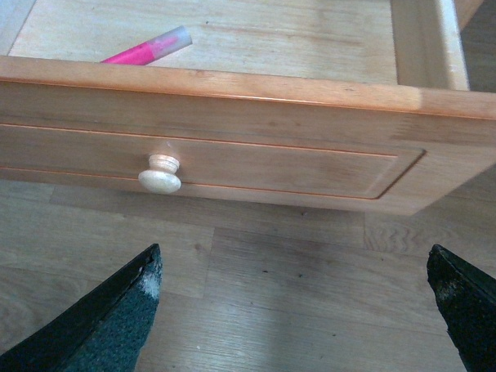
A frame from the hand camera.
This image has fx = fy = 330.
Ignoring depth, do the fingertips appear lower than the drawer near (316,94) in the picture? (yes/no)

Yes.

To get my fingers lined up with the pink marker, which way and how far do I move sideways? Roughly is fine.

Left: 8cm.

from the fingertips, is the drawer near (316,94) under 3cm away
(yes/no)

No.

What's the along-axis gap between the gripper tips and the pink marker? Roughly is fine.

22cm.

